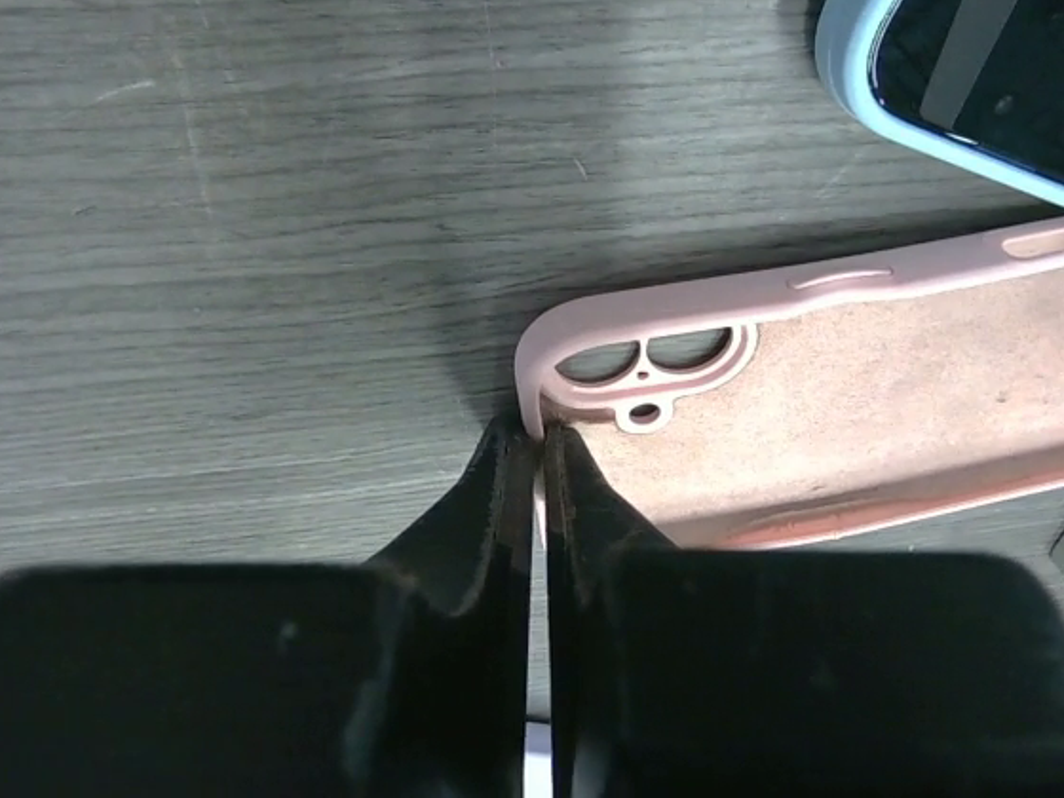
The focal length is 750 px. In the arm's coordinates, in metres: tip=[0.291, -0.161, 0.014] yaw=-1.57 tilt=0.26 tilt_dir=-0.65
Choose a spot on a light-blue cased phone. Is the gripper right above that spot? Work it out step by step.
Light-blue cased phone: pixel (1007, 40)
Spot straight below the gripper: (534, 428)
Error right in the picture ≈ 0.064 m
Error up in the picture ≈ 0.078 m
Picture right, in the arm's axes = (cos(yaw), sin(yaw)) = (cos(-1.57), sin(-1.57)) = (0.001, -1.000)
Picture up, in the arm's axes = (-sin(yaw), cos(yaw)) = (1.000, 0.001)
Move = error right × picture right + error up × picture up = 0.064 × (0.001, -1.000) + 0.078 × (1.000, 0.001) = (0.078, -0.064) m
Goal = tip + move = (0.291, -0.161) + (0.078, -0.064) = (0.369, -0.225) m
Distance to move = √(0.078² + (-0.064)²) = 0.101 m
Lined up (within 0.02 m)? 0.101 ≥ 0.02, so no
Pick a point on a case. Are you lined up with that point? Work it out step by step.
Case: pixel (893, 401)
Spot straight below the gripper: (534, 428)
Error right in the picture ≈ 0.078 m
Error up in the picture ≈ -0.001 m
Picture right, in the arm's axes = (cos(yaw), sin(yaw)) = (cos(-1.57), sin(-1.57)) = (0.001, -1.000)
Picture up, in the arm's axes = (-sin(yaw), cos(yaw)) = (1.000, 0.001)
Move = error right × picture right + error up × picture up = 0.078 × (0.001, -1.000) + (-0.001) × (1.000, 0.001) = (-0.001, -0.078) m
Goal = tip + move = (0.291, -0.161) + (-0.001, -0.078) = (0.290, -0.239) m
Distance to move = √((-0.001)² + (-0.078)²) = 0.078 m
Lined up (within 0.02 m)? 0.078 ≥ 0.02, so no
